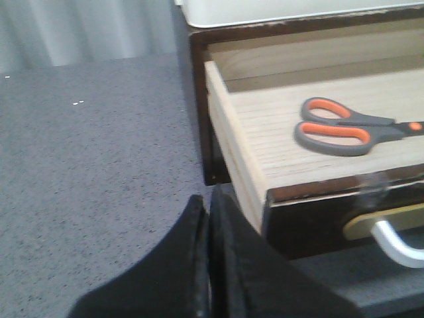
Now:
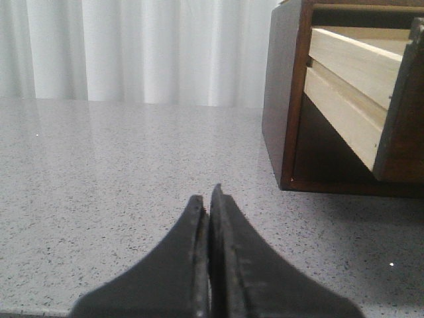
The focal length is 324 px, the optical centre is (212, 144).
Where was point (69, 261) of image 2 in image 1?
out of view
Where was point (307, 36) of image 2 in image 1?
[201, 71]
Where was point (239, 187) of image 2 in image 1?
[168, 191]
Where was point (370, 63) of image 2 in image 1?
[243, 176]
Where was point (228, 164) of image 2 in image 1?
[156, 159]
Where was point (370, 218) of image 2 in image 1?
hidden
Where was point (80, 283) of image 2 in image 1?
out of view
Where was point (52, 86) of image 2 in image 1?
out of view
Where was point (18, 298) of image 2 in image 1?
out of view
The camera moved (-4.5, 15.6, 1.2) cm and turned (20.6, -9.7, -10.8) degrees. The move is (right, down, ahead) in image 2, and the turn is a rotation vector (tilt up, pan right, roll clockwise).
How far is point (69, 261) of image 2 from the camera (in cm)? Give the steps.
Same point in image 1: out of view, so can't triangulate
Depth ≈ 25.1 cm
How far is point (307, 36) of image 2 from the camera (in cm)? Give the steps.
Same point in image 1: (201, 71)
Lens distortion: small
Without the rotation = (201, 71) rotated by (-20.6, 9.7, 10.8) degrees = (259, 193)
Parallax in y = 193 − 36 = 157 px
Pixels from centre = 193 − 144 = 49 px
Depth = (focal length × move down − pixels from centre × move ahead) ÷ parallax = (324 × 15.6 − 49 × 1.2) ÷ 157 = (5054.4 − 58.8) ÷ 157 = 4995.6 ÷ 157 = 31.8 cm
